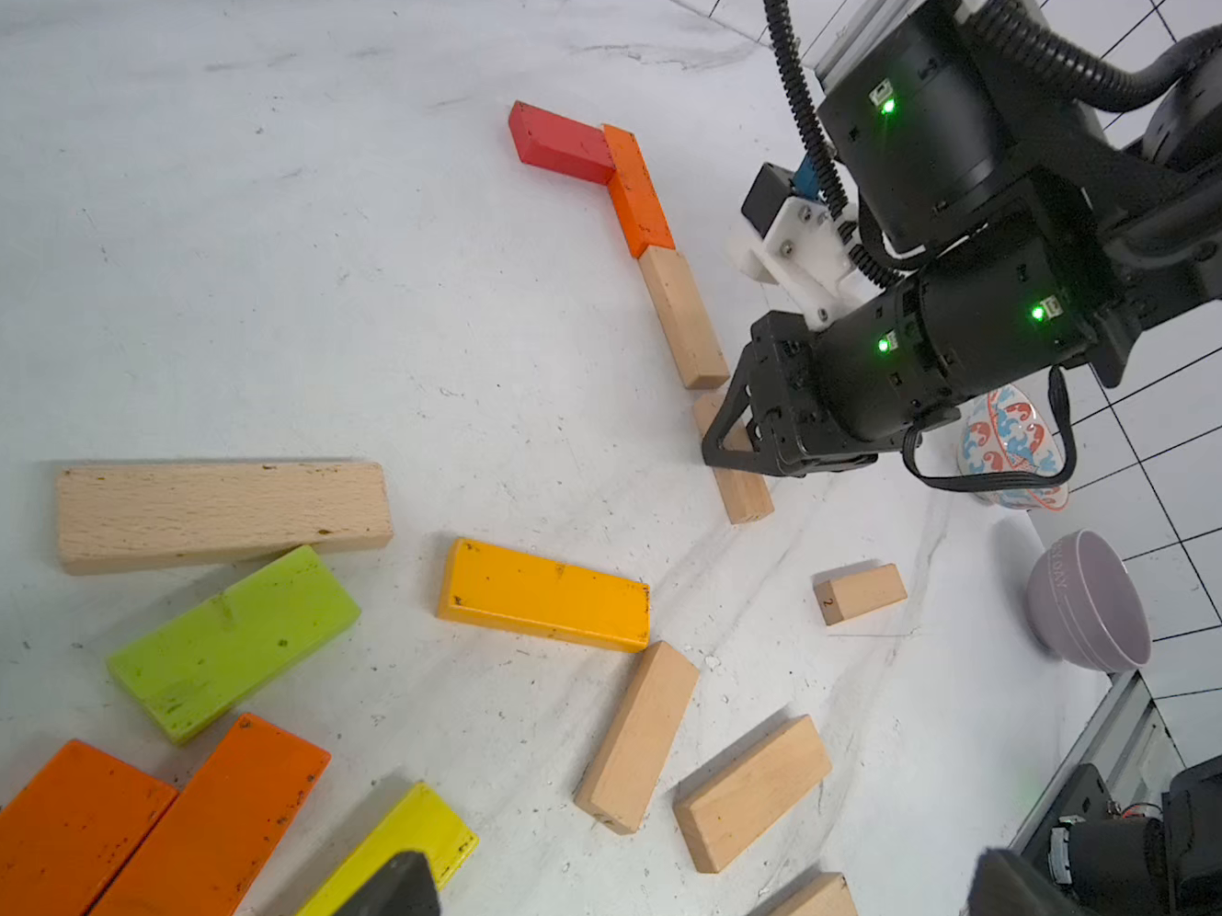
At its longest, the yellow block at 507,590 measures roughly 9.1 centimeters.
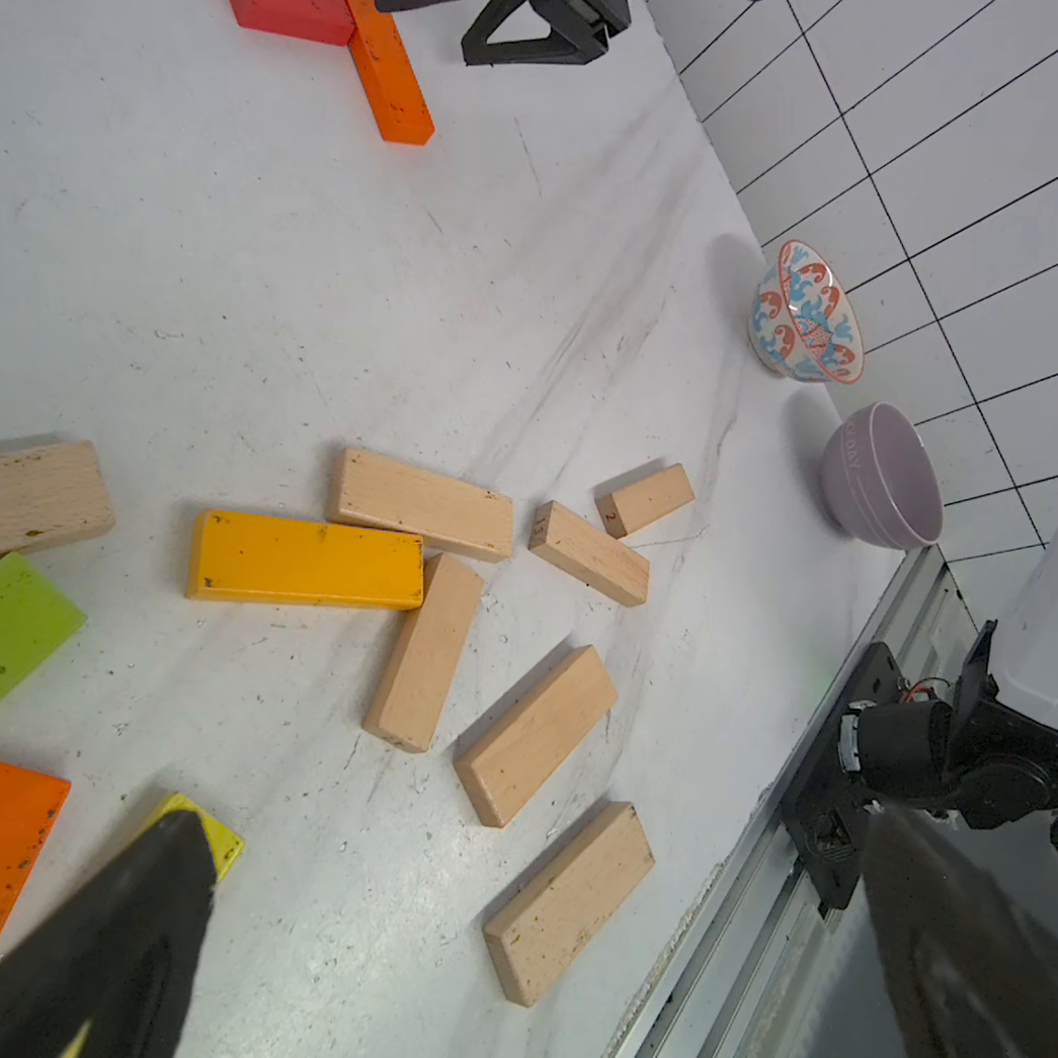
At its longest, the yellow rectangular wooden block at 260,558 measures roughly 9.1 centimeters.
